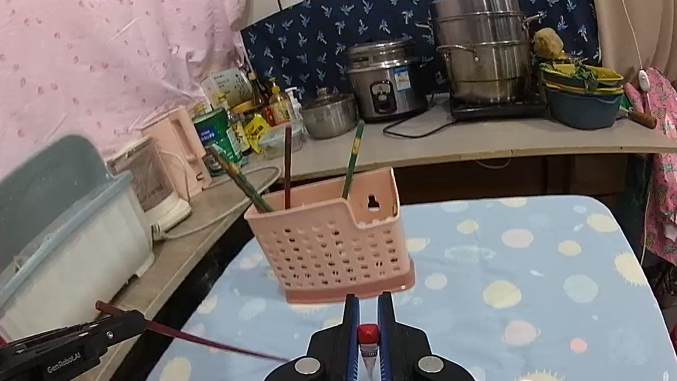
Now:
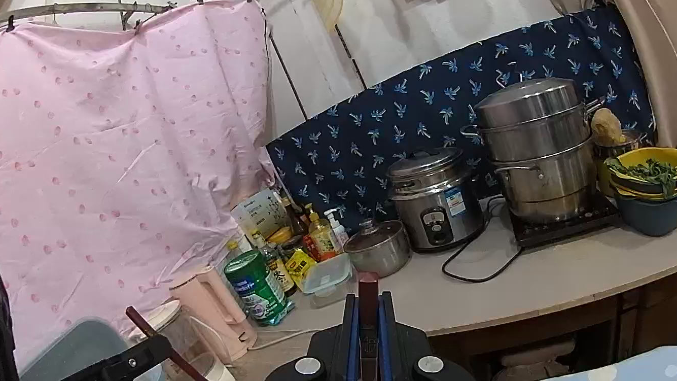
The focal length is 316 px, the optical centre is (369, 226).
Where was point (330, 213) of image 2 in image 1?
[290, 91]
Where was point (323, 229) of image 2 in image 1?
[282, 100]
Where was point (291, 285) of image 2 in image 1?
[247, 147]
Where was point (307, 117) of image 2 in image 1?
[282, 7]
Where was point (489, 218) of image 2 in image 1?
[432, 105]
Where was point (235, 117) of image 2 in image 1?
[218, 1]
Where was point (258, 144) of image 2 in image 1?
[234, 28]
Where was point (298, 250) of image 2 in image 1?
[257, 115]
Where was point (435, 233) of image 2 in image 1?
[381, 102]
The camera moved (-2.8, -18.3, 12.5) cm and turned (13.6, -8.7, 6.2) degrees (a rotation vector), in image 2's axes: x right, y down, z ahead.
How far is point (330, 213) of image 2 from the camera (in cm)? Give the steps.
Match in image 1: (290, 91)
Lens distortion: too large to triangulate
Depth ≈ 118.6 cm
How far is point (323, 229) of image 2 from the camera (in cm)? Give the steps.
Match in image 1: (282, 100)
Lens distortion: too large to triangulate
Depth ≈ 108.6 cm
